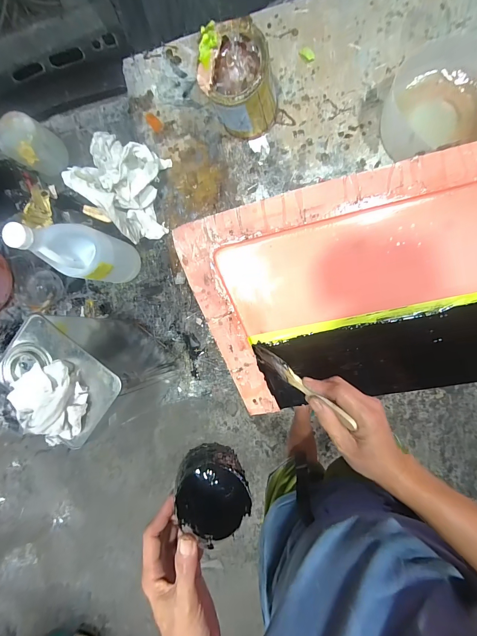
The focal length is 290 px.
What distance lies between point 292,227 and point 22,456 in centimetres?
170.7

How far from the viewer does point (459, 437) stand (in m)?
1.18

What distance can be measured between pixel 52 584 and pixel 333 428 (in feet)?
6.32

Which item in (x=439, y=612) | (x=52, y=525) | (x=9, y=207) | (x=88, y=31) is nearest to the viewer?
(x=439, y=612)

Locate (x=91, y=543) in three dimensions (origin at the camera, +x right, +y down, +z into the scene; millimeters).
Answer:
(-697, 1069, 1397)

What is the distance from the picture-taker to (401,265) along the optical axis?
37.4 cm

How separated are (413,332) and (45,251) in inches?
23.95

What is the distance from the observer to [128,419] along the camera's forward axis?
1.35m

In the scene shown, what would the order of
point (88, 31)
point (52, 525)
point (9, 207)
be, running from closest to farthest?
point (9, 207) → point (88, 31) → point (52, 525)

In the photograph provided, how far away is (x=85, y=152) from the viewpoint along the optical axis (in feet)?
1.96

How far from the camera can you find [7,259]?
62.2cm

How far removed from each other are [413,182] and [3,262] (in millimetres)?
719

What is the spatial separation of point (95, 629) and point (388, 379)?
184.7cm

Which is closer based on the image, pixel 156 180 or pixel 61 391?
pixel 61 391

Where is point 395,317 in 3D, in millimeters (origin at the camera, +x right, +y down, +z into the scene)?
(201, -1, 377)

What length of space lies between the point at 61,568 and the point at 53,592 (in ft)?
0.45

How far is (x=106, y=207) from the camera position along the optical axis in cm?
47.6

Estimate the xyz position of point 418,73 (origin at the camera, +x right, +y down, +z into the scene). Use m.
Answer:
(0.289, -0.392, 0.472)

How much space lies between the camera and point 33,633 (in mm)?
1402

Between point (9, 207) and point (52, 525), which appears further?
point (52, 525)

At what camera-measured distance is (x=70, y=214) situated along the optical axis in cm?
51.9

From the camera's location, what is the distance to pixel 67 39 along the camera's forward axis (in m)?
0.99

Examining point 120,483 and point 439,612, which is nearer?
point 439,612
